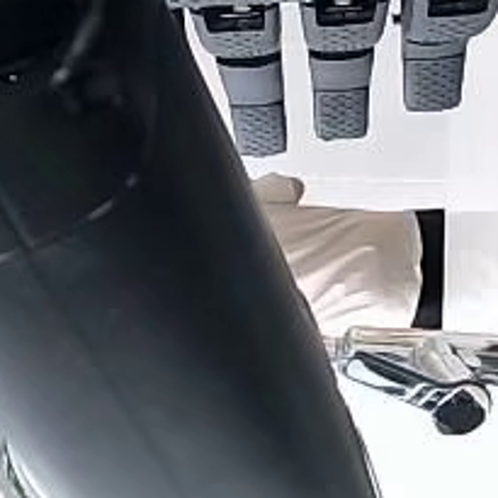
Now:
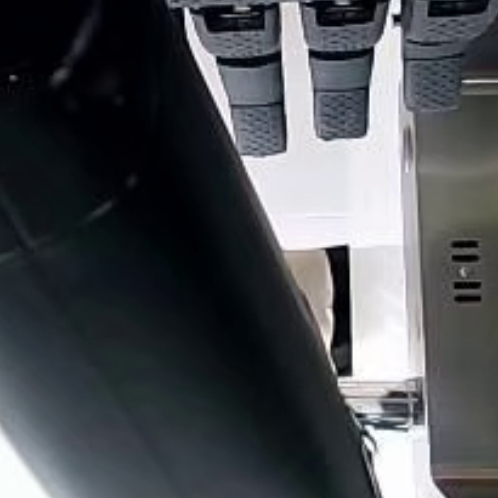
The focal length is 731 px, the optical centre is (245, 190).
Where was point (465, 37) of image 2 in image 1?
on the gripper
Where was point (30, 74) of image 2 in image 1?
on the gripper
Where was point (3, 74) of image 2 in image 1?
on the gripper
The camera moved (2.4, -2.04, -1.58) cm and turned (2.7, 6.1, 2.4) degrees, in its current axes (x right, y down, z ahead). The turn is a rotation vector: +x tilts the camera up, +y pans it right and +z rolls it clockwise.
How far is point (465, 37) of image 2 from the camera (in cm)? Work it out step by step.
In image 1: it moves with the camera, so can't triangulate
Depth ≈ 14.1 cm
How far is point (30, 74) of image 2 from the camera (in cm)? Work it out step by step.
In image 1: it moves with the camera, so can't triangulate
Depth ≈ 5.4 cm
